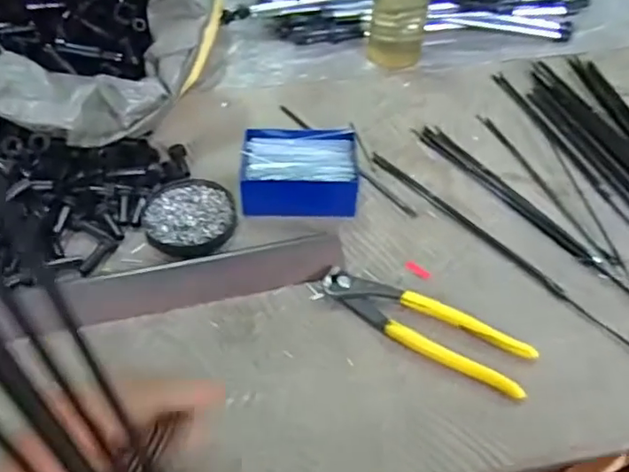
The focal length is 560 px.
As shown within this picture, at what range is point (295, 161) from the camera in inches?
20.81

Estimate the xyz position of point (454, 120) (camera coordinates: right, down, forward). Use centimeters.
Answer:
(16.2, -13.4, 65.1)

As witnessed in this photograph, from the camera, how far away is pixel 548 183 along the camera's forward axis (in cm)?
58.3

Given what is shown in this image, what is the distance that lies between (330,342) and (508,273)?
17.1 cm

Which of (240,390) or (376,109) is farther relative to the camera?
(376,109)

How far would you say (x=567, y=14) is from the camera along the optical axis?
775 millimetres

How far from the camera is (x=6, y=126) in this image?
0.491m

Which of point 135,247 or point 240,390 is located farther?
point 135,247

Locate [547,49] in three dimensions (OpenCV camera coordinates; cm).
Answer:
(33.2, -26.6, 79.7)

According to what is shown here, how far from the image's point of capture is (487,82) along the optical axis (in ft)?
2.323

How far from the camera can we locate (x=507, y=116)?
659 millimetres

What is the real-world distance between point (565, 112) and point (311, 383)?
46.4cm

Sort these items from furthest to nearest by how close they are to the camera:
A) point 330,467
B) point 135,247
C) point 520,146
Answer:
1. point 520,146
2. point 135,247
3. point 330,467

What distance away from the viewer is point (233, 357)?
1.381ft

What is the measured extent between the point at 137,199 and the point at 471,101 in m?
0.410

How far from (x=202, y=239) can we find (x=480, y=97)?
0.394 meters

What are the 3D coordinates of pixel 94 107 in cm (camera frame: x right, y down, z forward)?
(-20.7, -12.0, 51.2)

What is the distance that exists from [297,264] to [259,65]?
34.3 centimetres

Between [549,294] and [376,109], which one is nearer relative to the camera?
[549,294]

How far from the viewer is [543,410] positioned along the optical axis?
40.7 centimetres

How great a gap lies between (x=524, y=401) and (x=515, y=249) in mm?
156

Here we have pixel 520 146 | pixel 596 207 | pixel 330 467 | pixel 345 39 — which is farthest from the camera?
pixel 345 39

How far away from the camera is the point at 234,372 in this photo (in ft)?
1.351
